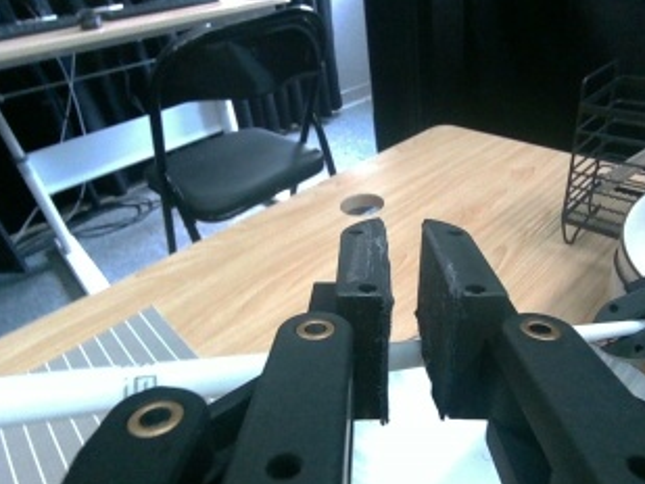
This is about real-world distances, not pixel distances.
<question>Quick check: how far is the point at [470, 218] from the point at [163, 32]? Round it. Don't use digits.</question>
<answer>one hundred twenty-one centimetres</answer>
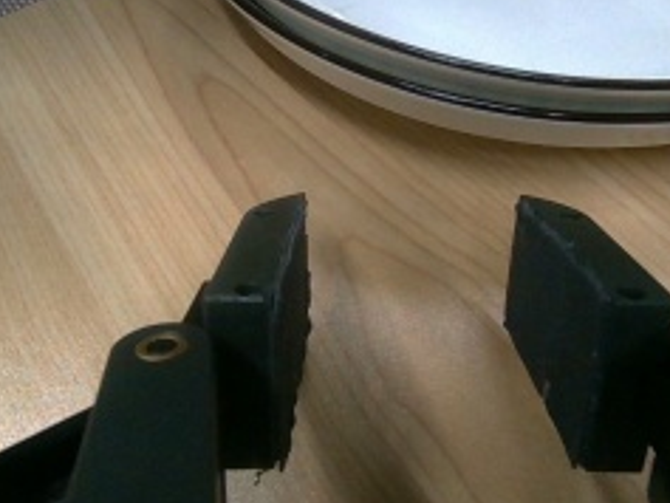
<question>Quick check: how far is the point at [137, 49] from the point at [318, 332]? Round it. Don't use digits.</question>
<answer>nine centimetres</answer>
